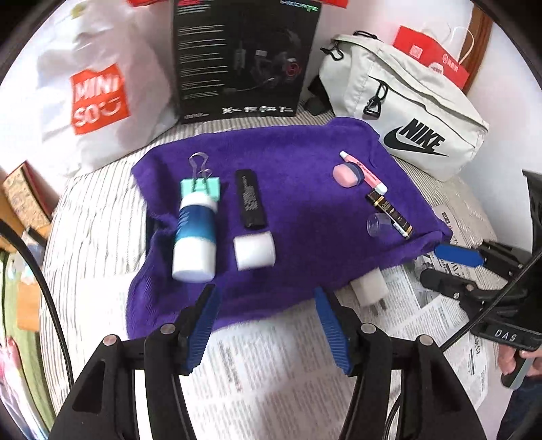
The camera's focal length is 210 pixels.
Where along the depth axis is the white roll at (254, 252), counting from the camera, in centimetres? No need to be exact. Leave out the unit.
17
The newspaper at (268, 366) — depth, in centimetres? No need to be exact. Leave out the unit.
15
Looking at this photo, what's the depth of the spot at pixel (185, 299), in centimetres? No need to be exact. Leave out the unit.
16
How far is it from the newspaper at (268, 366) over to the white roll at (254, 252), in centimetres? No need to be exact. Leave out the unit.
10
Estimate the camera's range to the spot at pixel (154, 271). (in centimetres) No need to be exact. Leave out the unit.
14
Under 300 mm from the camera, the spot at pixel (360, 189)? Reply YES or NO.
YES
